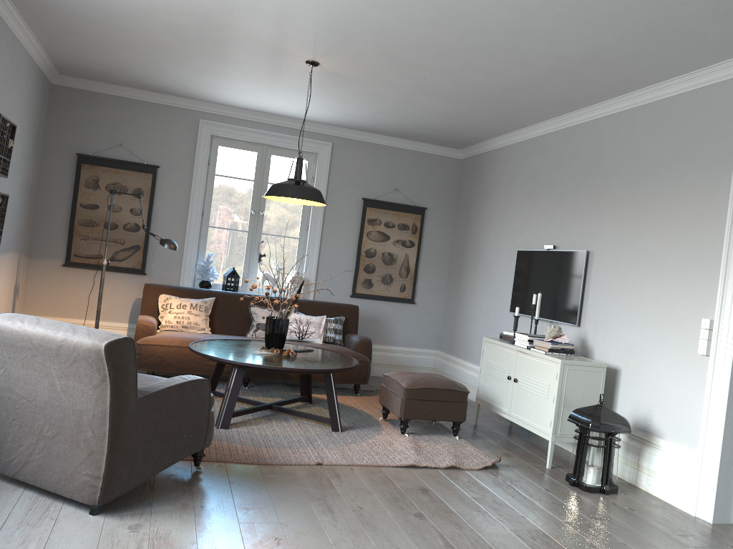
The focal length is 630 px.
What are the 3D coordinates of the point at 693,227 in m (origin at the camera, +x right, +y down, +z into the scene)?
(2.09, -0.27, 4.05)

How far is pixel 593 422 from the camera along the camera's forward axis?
12.9 ft

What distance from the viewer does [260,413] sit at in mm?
4866

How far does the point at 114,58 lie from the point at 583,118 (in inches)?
157

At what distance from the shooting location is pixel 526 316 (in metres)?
5.81

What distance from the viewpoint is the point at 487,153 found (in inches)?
273

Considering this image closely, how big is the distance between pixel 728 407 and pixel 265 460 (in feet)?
8.87

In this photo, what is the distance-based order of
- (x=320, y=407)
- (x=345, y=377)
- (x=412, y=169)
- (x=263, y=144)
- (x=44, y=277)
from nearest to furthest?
(x=320, y=407) → (x=345, y=377) → (x=44, y=277) → (x=263, y=144) → (x=412, y=169)

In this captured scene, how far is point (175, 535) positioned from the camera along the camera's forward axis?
8.77 feet

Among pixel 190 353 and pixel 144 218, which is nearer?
pixel 190 353

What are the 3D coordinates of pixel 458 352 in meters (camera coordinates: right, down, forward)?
(1.02, 0.92, 7.05)

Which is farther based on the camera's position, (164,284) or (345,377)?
(164,284)

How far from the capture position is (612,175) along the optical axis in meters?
4.88

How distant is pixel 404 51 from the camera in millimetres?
4387

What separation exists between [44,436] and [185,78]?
382 cm

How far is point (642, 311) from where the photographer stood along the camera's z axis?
440cm

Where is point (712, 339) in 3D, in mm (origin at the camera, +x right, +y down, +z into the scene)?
(2050, 408, 3759)

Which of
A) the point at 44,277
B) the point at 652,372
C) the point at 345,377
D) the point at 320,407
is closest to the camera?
the point at 652,372

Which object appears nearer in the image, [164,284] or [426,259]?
[164,284]

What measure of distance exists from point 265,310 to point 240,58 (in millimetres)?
2344

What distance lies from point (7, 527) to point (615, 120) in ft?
15.3

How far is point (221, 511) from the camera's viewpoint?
2982 millimetres

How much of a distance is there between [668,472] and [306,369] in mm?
2393
